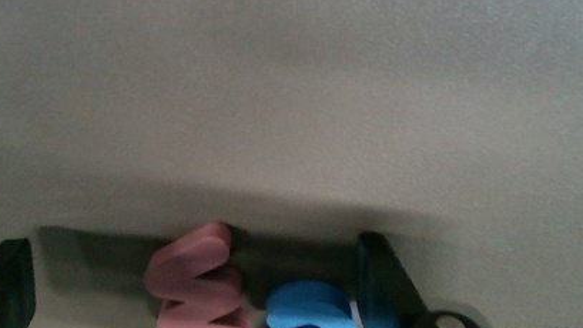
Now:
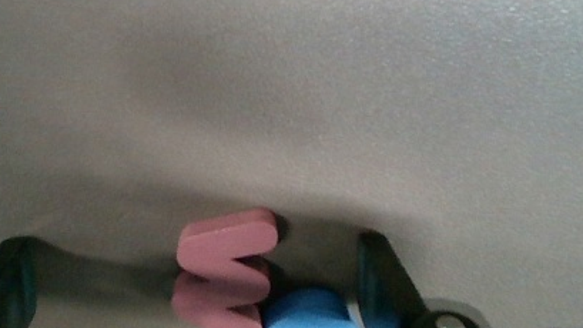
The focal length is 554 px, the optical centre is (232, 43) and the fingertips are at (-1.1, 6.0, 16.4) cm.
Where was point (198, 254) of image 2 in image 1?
[164, 275]
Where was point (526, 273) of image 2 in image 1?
[543, 270]
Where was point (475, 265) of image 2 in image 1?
[486, 264]
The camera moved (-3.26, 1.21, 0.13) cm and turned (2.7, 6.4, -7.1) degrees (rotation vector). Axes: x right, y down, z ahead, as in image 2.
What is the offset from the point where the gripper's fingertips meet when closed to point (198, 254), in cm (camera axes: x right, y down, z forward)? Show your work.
Same point in image 1: (164, 275)
Lens distortion: small
Corrected for the turn = (164, 275) rotated by (-2.7, -6.4, 7.1) degrees = (67, 298)
Shift in x = 67 - 198 = -131 px
Pixels from centre = 67 - 232 = -165 px
Depth = (focal length * move right - pixels from centre * move ahead) / shift = (554 * (-3.26) - (-165) * 0.13) / (-131) = (-1806.04 - (-21.45)) / (-131) = -1784.59 / (-131) = 13.6 cm
Right of the camera = (x - centre x) * depth / focal length = (198 - 232) * 13.6 / 554 = -0.8 cm
Down from the camera = (y - centre y) * depth / focal length = (254 - 43) * 13.6 / 554 = 5.2 cm
Offset = (right, down, depth) - fingertips = (-0.8, 5.2, 13.6) - (-1.1, 6.0, 16.4) = (0.3, -0.8, -2.8) cm
Between the fingers? maybe
